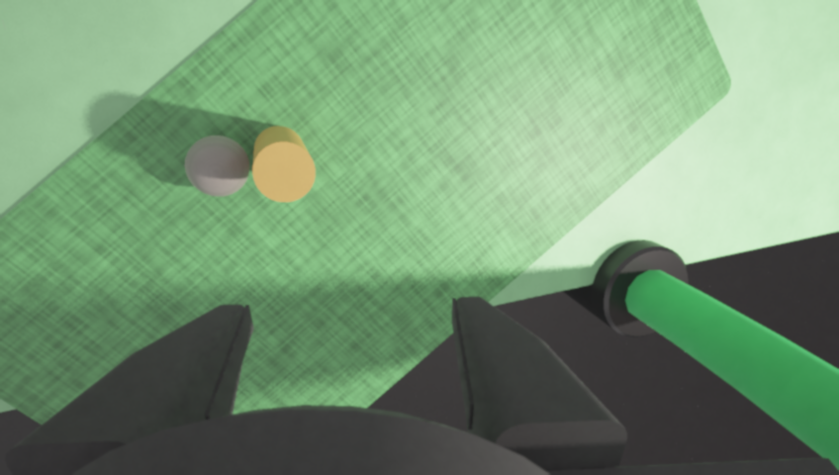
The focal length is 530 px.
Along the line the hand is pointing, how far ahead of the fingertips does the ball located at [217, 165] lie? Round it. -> 23 cm
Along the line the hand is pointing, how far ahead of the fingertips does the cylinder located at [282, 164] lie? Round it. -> 19 cm
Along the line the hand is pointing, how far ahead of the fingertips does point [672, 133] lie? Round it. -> 35 cm
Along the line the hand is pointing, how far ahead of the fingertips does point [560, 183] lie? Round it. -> 31 cm
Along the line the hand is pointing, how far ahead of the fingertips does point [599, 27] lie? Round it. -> 35 cm
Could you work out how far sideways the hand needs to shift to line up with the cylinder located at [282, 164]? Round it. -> left by 5 cm
